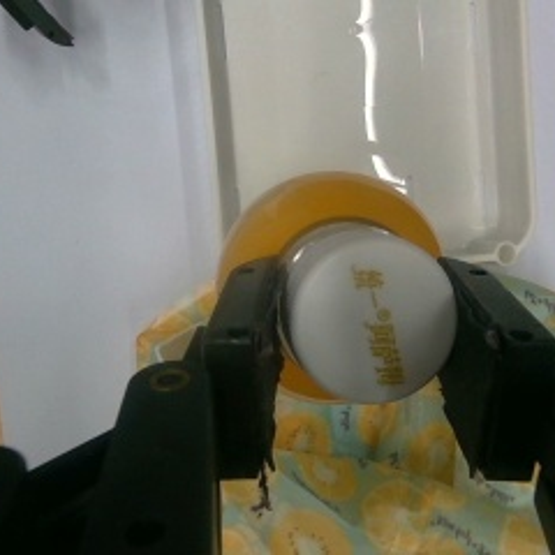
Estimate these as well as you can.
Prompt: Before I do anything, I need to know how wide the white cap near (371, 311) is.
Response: 0.031 meters.

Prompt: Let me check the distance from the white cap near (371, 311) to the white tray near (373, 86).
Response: 0.281 meters.

